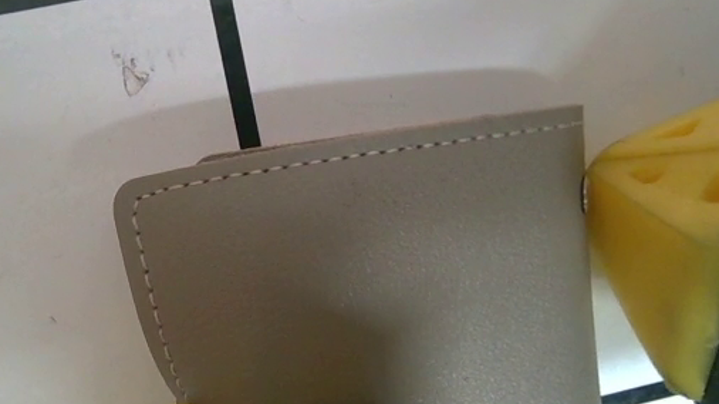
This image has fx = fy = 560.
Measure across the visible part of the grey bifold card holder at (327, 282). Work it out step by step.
True size ≈ 7.4 cm
Edge pixels: (164, 377), (591, 316)
Apparent size = sqrt((591 - 164)^2 + (377 - 316)^2) = 431 px
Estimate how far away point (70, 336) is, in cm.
10.5
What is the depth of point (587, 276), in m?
0.099
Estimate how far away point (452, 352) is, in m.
0.092
